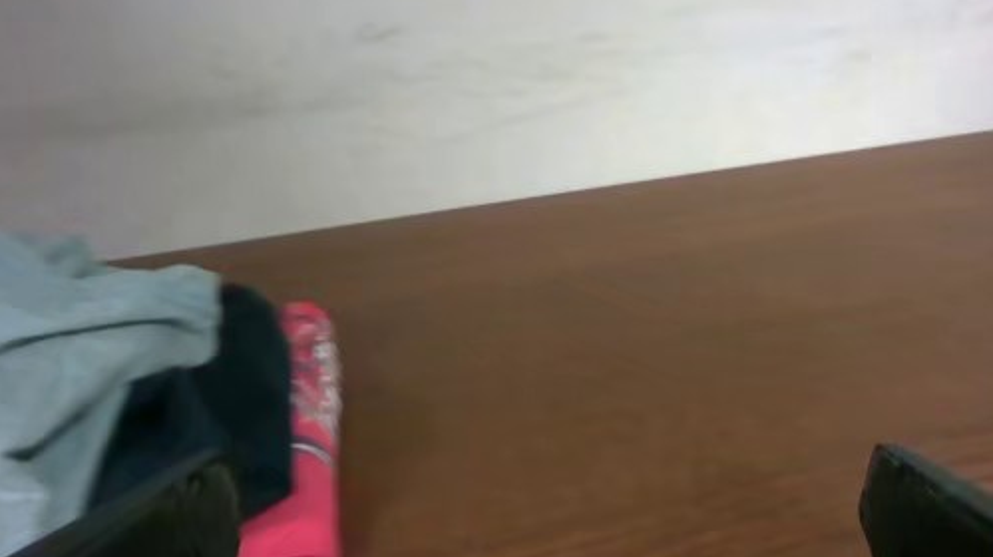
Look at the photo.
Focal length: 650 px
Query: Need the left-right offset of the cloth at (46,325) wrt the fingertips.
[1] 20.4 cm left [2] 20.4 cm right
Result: [1]
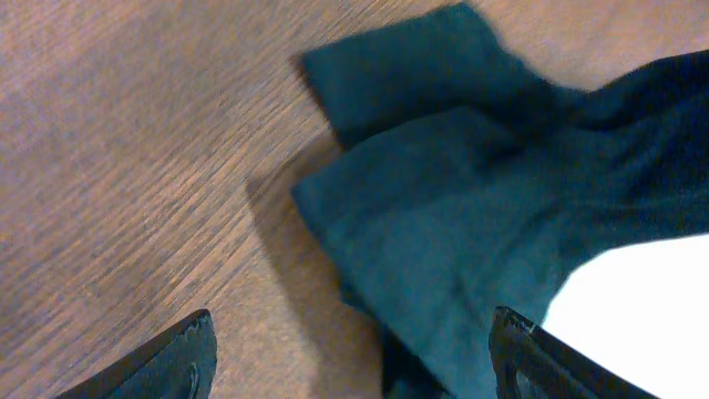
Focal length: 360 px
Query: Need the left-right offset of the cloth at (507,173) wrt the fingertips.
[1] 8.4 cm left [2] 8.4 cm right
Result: [2]
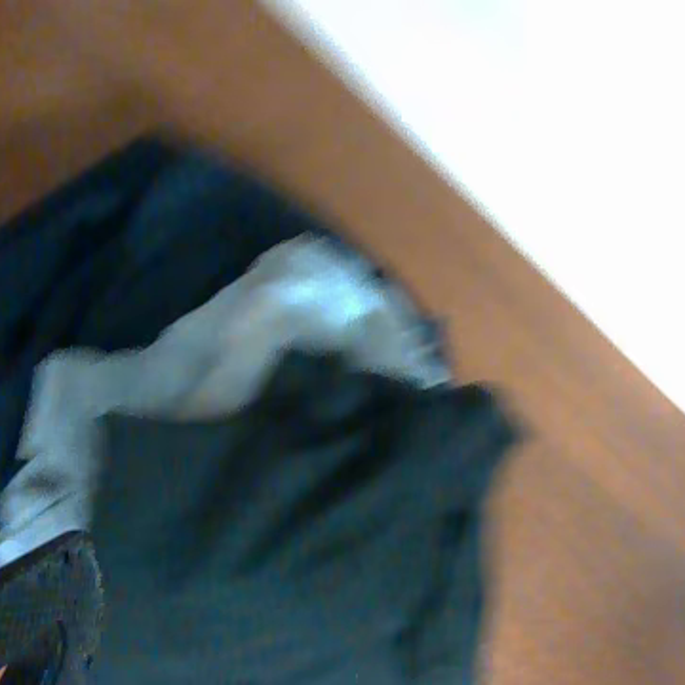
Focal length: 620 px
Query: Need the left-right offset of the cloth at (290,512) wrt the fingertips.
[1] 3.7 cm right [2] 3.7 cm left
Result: [2]
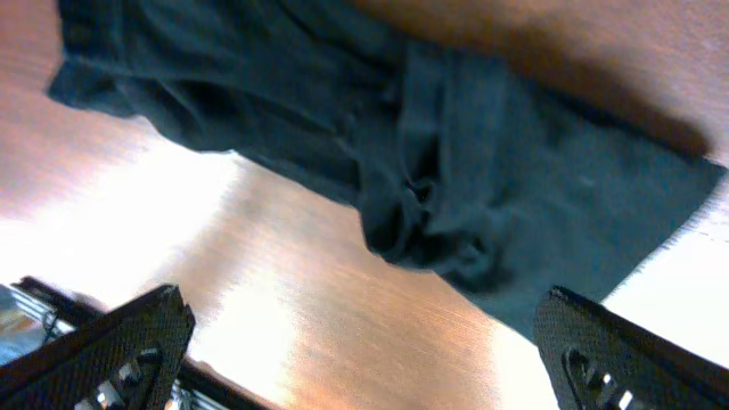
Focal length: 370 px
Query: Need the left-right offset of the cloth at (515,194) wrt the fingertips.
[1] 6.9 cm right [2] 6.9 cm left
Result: [1]
